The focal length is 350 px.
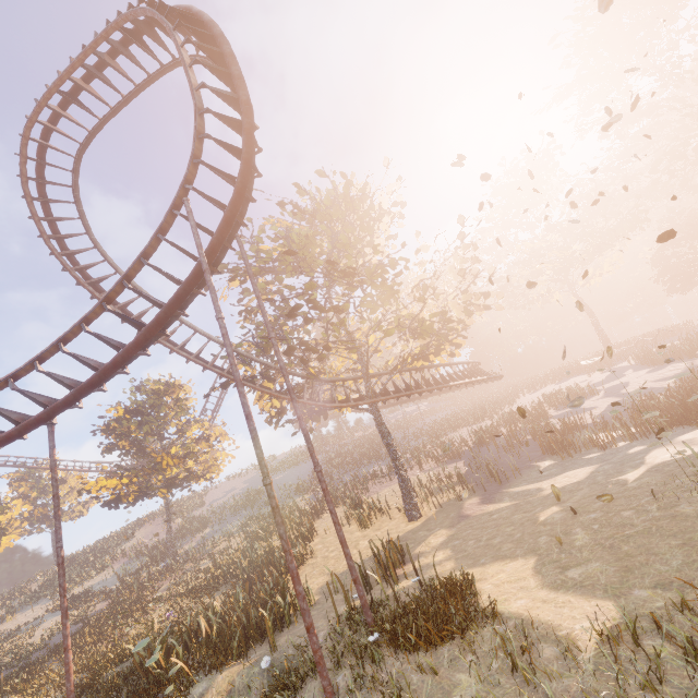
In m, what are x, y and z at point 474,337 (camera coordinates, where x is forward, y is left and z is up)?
(78.31, -28.27, 2.57)

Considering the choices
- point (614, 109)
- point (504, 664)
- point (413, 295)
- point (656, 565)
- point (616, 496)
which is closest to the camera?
point (504, 664)

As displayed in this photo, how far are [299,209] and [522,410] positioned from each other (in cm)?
1574

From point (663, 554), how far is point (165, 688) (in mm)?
12416

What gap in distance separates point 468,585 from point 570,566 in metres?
2.15

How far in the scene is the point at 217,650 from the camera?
10500 millimetres

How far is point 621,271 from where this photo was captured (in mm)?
61375

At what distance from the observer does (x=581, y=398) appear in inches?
316

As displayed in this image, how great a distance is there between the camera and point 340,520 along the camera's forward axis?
75.7 ft

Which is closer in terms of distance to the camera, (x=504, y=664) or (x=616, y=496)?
(x=504, y=664)

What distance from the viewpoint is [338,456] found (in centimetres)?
4762

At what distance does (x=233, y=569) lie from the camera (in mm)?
22156

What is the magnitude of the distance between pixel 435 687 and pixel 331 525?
19.1 meters

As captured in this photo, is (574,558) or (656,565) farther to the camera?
(574,558)

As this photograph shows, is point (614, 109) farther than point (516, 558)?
Yes

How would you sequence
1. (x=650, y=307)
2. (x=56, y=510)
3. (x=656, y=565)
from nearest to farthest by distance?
(x=656, y=565)
(x=56, y=510)
(x=650, y=307)

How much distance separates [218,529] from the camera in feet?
118

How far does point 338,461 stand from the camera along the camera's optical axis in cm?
4247

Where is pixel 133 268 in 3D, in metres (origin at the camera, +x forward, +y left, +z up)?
(9.85, 6.08, 2.26)

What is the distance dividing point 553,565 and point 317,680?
17.8 feet

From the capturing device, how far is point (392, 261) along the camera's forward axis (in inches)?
628

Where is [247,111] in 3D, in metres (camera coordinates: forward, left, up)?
(10.34, 3.02, 7.03)

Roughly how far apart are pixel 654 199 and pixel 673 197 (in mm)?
46971
